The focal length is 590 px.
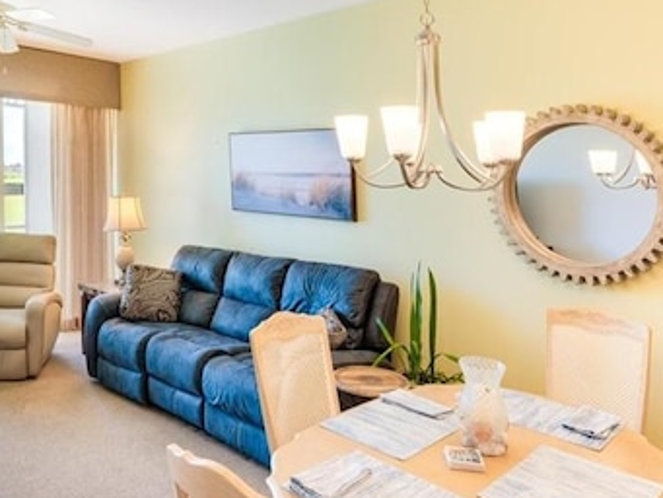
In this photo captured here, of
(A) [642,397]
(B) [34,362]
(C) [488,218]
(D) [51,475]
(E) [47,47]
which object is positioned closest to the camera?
(A) [642,397]

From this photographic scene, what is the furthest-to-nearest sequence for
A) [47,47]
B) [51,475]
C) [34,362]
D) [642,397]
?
[47,47] → [34,362] → [51,475] → [642,397]

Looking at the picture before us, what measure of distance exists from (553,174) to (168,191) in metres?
3.45

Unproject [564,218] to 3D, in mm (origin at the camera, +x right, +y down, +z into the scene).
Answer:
(1166, -163, 3297)

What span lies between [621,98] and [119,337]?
3273 mm

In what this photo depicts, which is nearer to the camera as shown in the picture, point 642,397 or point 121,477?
point 642,397

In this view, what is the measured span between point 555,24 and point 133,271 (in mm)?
3200

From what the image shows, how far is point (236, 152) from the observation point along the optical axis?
4.74 m

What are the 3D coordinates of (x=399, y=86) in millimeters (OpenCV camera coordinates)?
(401, -1013, 3764)

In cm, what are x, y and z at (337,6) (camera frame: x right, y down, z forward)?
(2, -164, 399)

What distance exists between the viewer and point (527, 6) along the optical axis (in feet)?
10.8

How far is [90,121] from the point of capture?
560cm

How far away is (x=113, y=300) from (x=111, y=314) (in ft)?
0.38

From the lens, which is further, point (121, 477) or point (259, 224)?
point (259, 224)

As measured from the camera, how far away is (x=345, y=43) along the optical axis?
4.01 metres

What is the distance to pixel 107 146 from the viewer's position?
19.0ft

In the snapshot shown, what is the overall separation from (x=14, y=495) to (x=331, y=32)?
3384mm

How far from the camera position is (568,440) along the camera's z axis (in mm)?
1997

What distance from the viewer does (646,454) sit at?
194 cm

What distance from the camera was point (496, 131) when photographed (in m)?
1.91

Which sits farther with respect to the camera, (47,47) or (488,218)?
(47,47)

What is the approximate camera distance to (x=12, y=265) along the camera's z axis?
15.4 ft

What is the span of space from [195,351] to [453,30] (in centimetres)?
244
